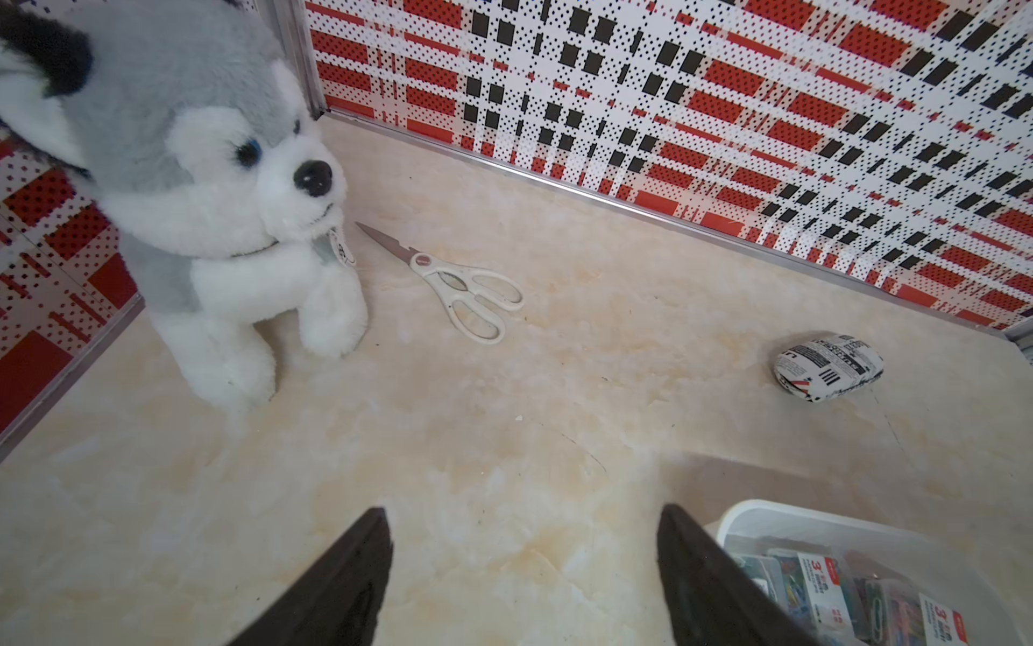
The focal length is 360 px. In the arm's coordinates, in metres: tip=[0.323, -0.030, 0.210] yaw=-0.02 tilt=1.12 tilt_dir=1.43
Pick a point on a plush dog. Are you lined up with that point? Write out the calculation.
Plush dog: at (148, 90)
Spot straight below the gripper: (452, 574)
Offset right in the image ≈ -0.151 m
Offset up in the image ≈ 0.134 m
Image right, in the arm's axes = (cos(yaw), sin(yaw)) = (cos(-0.02), sin(-0.02)) = (1.000, -0.020)
Image up, in the arm's axes = (-sin(yaw), cos(yaw)) = (0.020, 1.000)
Move = offset right × image right + offset up × image up = -0.151 × (1.000, -0.020) + 0.134 × (0.020, 1.000) = (-0.148, 0.137) m
New position = tip + move = (0.323, -0.030) + (-0.148, 0.137) = (0.175, 0.107) m
Distance to move = √((-0.148)² + 0.137²) = 0.202 m
Lined up (within 0.02 m)? 0.202 ≥ 0.02, so no
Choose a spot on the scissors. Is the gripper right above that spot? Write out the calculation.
Scissors: at (450, 279)
Spot straight below the gripper: (452, 574)
Offset right in the image ≈ -0.031 m
Offset up in the image ≈ 0.242 m
Image right, in the arm's axes = (cos(yaw), sin(yaw)) = (cos(-0.02), sin(-0.02)) = (1.000, -0.020)
Image up, in the arm's axes = (-sin(yaw), cos(yaw)) = (0.020, 1.000)
Move = offset right × image right + offset up × image up = -0.031 × (1.000, -0.020) + 0.242 × (0.020, 1.000) = (-0.026, 0.243) m
New position = tip + move = (0.323, -0.030) + (-0.026, 0.243) = (0.297, 0.213) m
Distance to move = √((-0.026)² + 0.243²) = 0.244 m
Lined up (within 0.02 m)? 0.244 ≥ 0.02, so no
